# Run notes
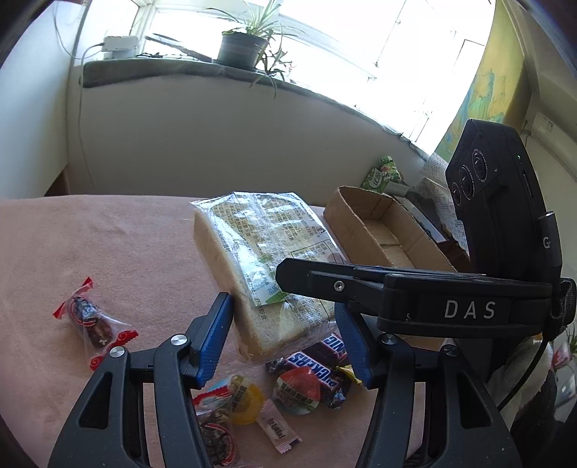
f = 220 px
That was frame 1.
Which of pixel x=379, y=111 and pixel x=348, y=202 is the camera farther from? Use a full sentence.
Of pixel x=379, y=111 and pixel x=348, y=202, the one sitting further away is pixel x=379, y=111.
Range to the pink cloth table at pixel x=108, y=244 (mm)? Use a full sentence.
The pink cloth table at pixel x=108, y=244 sits 194mm from the camera.
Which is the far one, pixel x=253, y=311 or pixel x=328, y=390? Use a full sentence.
In terms of distance to the camera, between pixel x=253, y=311 and pixel x=328, y=390 the larger belongs to pixel x=328, y=390.
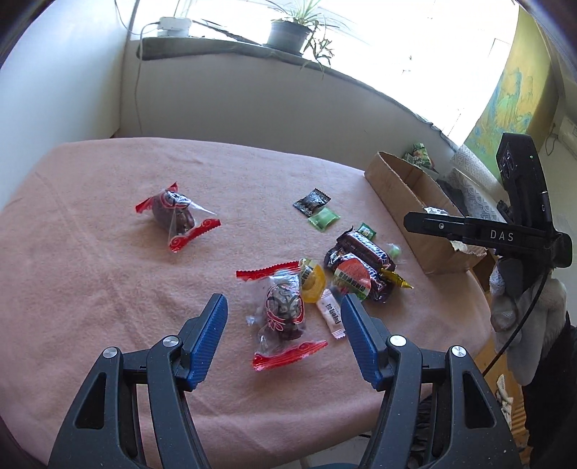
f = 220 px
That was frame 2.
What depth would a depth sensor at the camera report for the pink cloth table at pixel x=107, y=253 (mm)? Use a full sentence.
The scene depth at the pink cloth table at pixel x=107, y=253 is 157mm.
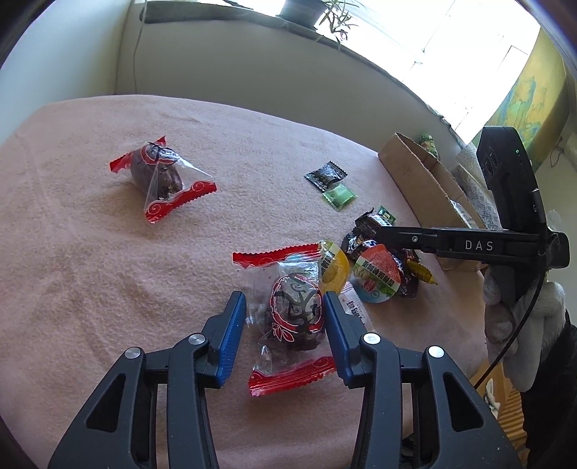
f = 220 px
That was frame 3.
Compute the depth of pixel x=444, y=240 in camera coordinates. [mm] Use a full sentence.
In this image, the depth of pixel x=444, y=240 is roughly 120mm.
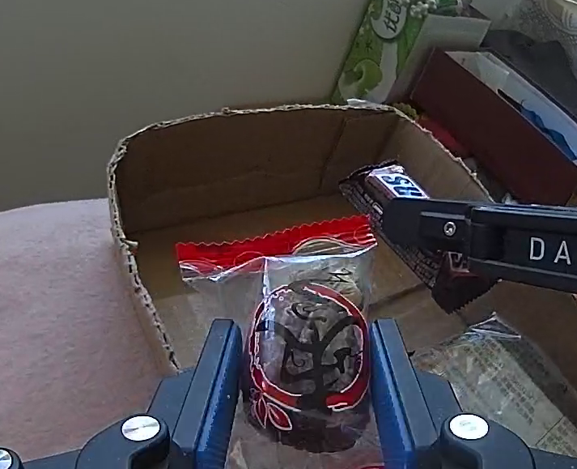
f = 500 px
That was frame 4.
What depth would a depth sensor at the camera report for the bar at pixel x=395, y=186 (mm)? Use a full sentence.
The camera is separated from the bar at pixel x=395, y=186 by 208mm.
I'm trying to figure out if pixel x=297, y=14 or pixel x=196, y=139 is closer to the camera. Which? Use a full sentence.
Of pixel x=297, y=14 and pixel x=196, y=139, the lower depth value goes to pixel x=196, y=139.
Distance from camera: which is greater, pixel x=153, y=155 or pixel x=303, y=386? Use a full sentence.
Of pixel x=153, y=155 and pixel x=303, y=386, the one farther from the camera is pixel x=153, y=155.
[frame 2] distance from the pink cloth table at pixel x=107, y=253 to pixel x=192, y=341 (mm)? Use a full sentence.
The real-world distance between the pink cloth table at pixel x=107, y=253 and pixel x=192, y=341 is approximately 153mm.
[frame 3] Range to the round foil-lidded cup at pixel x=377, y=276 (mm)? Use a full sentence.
The estimated depth of the round foil-lidded cup at pixel x=377, y=276 from the camera is 157mm.
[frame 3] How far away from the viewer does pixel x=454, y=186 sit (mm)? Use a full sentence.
Pixel x=454, y=186 has a depth from the camera of 355mm.
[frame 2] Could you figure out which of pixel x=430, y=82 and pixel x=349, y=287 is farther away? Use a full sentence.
Ranking pixel x=430, y=82 and pixel x=349, y=287 by depth, the farther comes out as pixel x=430, y=82.
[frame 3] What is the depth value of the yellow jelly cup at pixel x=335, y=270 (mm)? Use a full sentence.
Along the camera's viewing axis, the yellow jelly cup at pixel x=335, y=270 is 146mm out.
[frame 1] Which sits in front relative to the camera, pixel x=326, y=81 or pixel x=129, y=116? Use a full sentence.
Comparing pixel x=326, y=81 and pixel x=129, y=116, the smaller distance from the camera belongs to pixel x=129, y=116.
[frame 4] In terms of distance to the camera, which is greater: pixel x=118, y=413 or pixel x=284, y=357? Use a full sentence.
Between pixel x=118, y=413 and pixel x=284, y=357, the one lying at greater depth is pixel x=118, y=413.
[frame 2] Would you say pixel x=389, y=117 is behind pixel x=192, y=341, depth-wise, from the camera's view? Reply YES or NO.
YES.
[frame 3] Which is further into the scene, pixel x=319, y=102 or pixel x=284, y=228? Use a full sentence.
Of pixel x=319, y=102 and pixel x=284, y=228, the more remote from the camera is pixel x=319, y=102.
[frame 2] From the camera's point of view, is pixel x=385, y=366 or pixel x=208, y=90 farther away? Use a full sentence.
Depth comparison of pixel x=208, y=90 and pixel x=385, y=366: the farther is pixel x=208, y=90.
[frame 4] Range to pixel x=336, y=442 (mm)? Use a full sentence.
Seen from the camera, pixel x=336, y=442 lies at a depth of 105mm.
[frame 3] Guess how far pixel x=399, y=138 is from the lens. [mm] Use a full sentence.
The range from the camera to pixel x=399, y=138 is 310mm.
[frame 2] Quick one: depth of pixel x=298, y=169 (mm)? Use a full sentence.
The distance between the camera and pixel x=298, y=169 comes out to 358mm.
